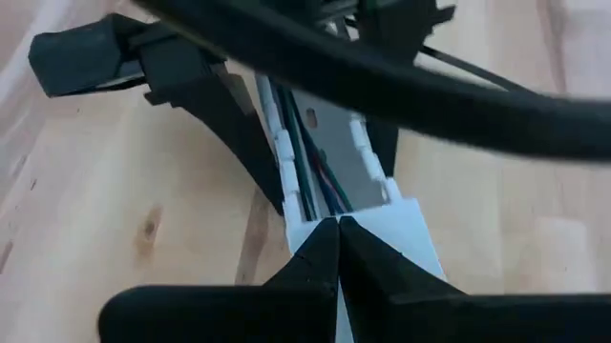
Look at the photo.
In camera coordinates, the point at <156, 90> has a depth of 10.9 cm.
The actual distance between the point at <516, 197> and the point at <320, 186> is close to 10.6 cm.
In this photo, of the point at <516, 197> and the point at <320, 186>, the more distant one is the point at <516, 197>.
Going straight from the point at <156, 90> to the point at <432, 64> covers 15.6 cm.
